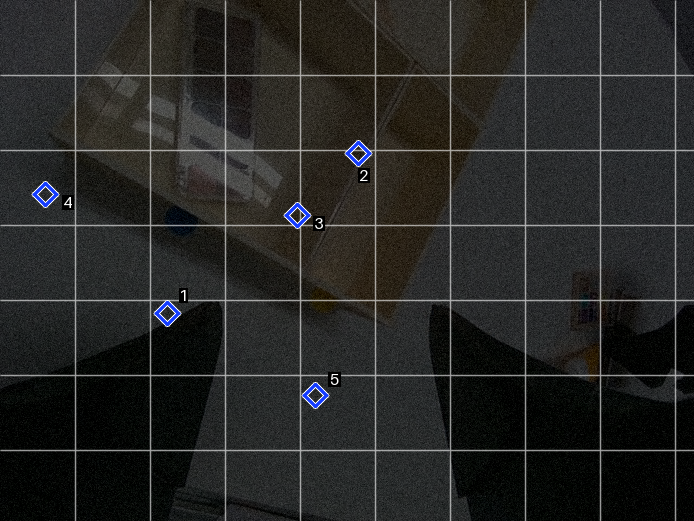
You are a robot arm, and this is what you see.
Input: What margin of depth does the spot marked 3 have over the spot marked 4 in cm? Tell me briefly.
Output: My estimate is 6.0 cm.
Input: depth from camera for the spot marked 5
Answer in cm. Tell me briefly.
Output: Around 35.1 cm.
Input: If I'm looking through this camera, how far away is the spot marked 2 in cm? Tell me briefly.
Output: About 28.2 cm.
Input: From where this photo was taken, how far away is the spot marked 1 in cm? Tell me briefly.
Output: 29.3 cm or so.
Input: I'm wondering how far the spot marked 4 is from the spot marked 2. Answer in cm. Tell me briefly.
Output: Around 19.6 cm.
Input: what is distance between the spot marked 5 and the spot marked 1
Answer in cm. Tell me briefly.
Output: Close to 13.7 cm.
